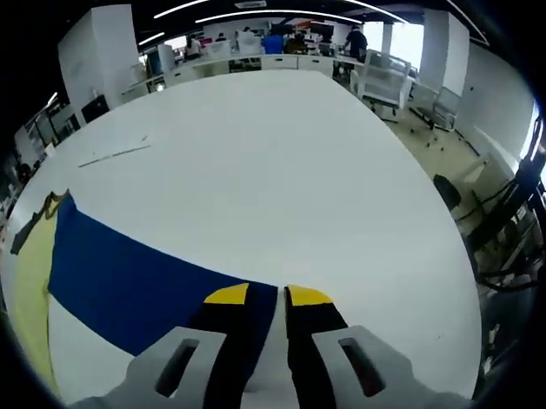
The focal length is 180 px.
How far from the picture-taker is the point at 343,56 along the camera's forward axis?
1679 millimetres

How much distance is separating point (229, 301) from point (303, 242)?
75 mm

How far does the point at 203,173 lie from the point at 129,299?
155 mm

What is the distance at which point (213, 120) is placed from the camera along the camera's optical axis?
0.981ft

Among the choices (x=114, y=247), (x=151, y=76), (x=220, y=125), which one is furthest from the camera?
(x=151, y=76)

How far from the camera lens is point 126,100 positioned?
173.0 cm

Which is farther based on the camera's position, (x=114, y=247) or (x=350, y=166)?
(x=350, y=166)

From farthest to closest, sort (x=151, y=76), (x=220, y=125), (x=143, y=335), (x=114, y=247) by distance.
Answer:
1. (x=151, y=76)
2. (x=220, y=125)
3. (x=114, y=247)
4. (x=143, y=335)

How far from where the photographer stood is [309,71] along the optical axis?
62.7 cm

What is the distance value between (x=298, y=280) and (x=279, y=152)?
0.502 feet

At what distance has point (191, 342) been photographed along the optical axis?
52 mm

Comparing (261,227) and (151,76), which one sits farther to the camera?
(151,76)

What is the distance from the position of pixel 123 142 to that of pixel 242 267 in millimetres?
398

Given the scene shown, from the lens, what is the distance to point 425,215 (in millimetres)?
149

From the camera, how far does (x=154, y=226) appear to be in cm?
15.3

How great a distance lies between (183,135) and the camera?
27.0 cm

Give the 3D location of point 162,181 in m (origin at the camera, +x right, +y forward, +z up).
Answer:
(-0.136, 0.196, 0.029)

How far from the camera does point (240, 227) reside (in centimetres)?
15.1

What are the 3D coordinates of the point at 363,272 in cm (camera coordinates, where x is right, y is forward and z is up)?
(6.9, 12.1, -5.1)

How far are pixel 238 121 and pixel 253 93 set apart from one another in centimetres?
18.0

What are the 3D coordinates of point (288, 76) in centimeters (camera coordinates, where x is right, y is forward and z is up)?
(5.7, 53.8, 45.3)

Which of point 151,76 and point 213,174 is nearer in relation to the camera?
point 213,174

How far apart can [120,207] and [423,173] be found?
16.01 inches
